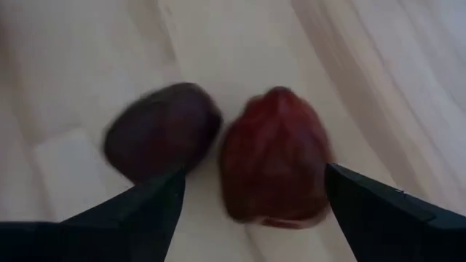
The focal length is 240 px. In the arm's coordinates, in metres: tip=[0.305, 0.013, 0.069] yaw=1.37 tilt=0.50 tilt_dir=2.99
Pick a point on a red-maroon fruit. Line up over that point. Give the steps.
Red-maroon fruit: pixel (273, 157)
Spot straight below the gripper: (255, 172)
Gap right in the image: about 0.009 m
Gap up in the image: about 0.008 m
Image right, in the arm's axes = (cos(yaw), sin(yaw)) = (cos(1.37), sin(1.37)) = (0.199, 0.980)
Image up, in the arm's axes = (-sin(yaw), cos(yaw)) = (-0.980, 0.199)
Move = gap right * image right + gap up * image up = 0.009 * (0.199, 0.980) + 0.008 * (-0.980, 0.199) = (-0.006, 0.010) m
Target = tip + move = (0.305, 0.013) + (-0.006, 0.010) = (0.299, 0.023) m
Length of the move = sqrt((-0.006)^2 + 0.010^2) = 0.012 m
Lined up before moving (within 0.02 m)? 0.012 < 0.02, so yes
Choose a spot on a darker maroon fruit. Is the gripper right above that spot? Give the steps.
Darker maroon fruit: pixel (162, 131)
Spot straight below the gripper: (255, 172)
Gap right in the image: about -0.050 m
Gap up in the image: about 0.022 m
Image right, in the arm's axes = (cos(yaw), sin(yaw)) = (cos(1.37), sin(1.37)) = (0.199, 0.980)
Image up, in the arm's axes = (-sin(yaw), cos(yaw)) = (-0.980, 0.199)
Move = gap right * image right + gap up * image up = -0.050 * (0.199, 0.980) + 0.022 * (-0.980, 0.199) = (-0.032, -0.045) m
Target = tip + move = (0.305, 0.013) + (-0.032, -0.045) = (0.273, -0.032) m
Length of the move = sqrt((-0.032)^2 + (-0.045)^2) = 0.055 m
Lined up (within 0.02 m)? 0.055 >= 0.02, so no
